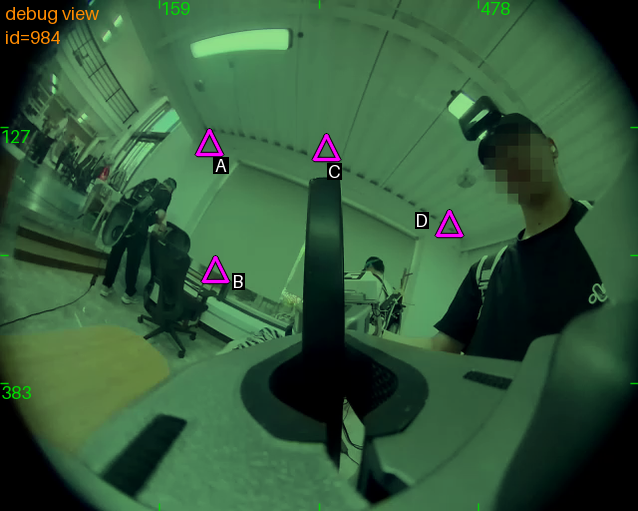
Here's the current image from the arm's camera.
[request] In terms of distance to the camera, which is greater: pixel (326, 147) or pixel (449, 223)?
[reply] pixel (449, 223)
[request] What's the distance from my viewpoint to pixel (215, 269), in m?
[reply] 1.93
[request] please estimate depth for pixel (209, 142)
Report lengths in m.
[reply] 1.98
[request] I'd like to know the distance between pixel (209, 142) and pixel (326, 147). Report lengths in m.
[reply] 2.18
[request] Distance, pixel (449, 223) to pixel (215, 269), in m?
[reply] 3.82
